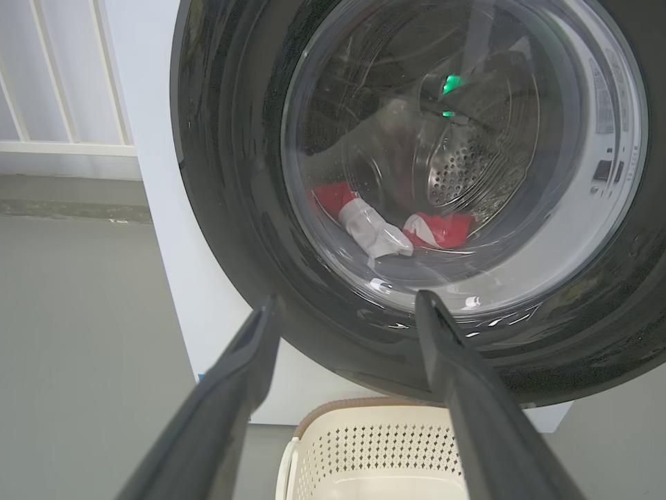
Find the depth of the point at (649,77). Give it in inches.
around 9.3 inches
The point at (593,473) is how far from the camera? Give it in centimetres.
around 48.2 centimetres
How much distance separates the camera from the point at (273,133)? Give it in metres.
around 0.303 metres
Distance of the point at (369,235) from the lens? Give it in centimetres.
around 41.9 centimetres
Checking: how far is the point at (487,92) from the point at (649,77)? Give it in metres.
around 0.129 metres
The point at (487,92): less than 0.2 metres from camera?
nope
